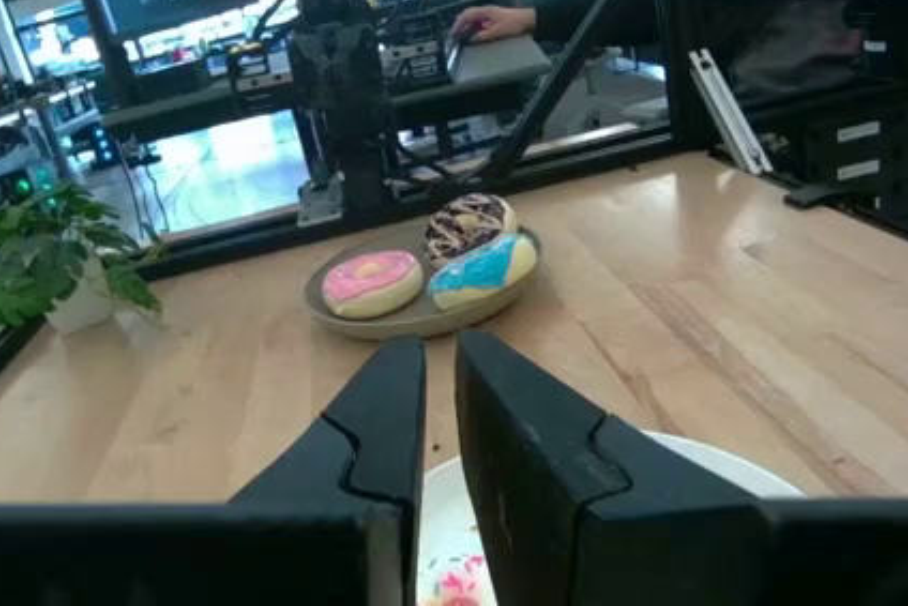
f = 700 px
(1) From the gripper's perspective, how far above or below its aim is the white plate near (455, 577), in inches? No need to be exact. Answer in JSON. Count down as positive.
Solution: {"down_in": 7}
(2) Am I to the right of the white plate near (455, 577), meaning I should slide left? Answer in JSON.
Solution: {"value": false}
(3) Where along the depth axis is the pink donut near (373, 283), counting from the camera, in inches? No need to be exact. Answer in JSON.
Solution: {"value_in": 21}
